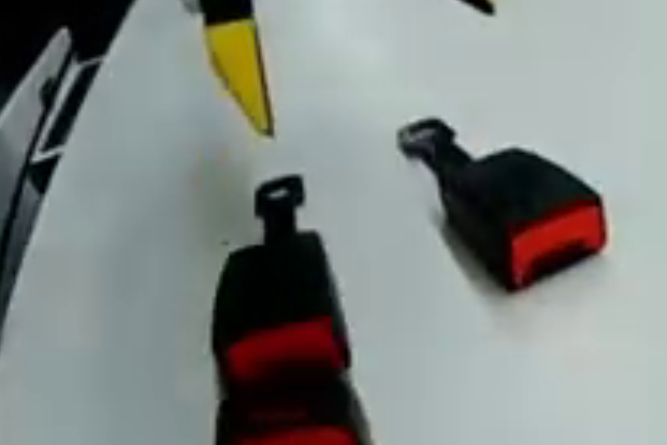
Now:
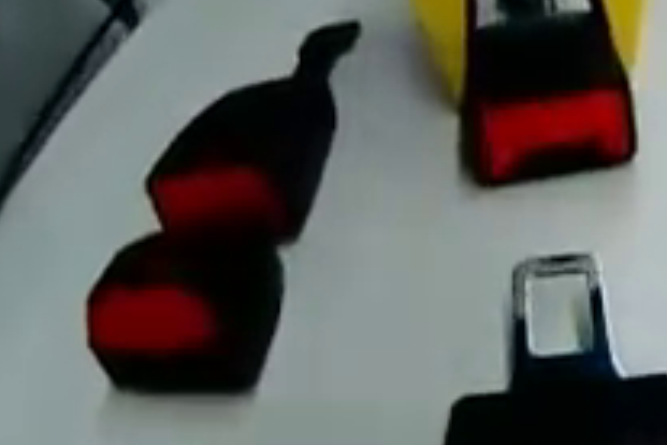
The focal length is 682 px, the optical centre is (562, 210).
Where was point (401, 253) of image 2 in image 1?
[441, 367]
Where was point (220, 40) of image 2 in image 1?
[152, 197]
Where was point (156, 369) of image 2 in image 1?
out of view
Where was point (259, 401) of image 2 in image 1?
out of view
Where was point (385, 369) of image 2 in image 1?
out of view
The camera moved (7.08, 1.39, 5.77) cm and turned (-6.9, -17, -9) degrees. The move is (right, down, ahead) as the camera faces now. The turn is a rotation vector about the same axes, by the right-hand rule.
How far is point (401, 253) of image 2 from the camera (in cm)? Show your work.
In image 1: (441, 367)
Lens distortion: small
With the camera's turn undone = (441, 367) rotated by (6.9, 17, 9) degrees = (629, 276)
Shift in x = 629 - 401 = 228 px
Pixels from centre = 629 - 562 = 67 px
Depth = (focal length × move right - pixels from centre × move ahead) / shift = (682 × 7.08 - 67 × 5.77) / 228 = (4828.56 - 386.59) / 228 = 4441.97 / 228 = 19.5 cm
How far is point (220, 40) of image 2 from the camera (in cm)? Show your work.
In image 1: (152, 197)
Lens distortion: too large to triangulate
Depth by eye ≈ 34.3 cm
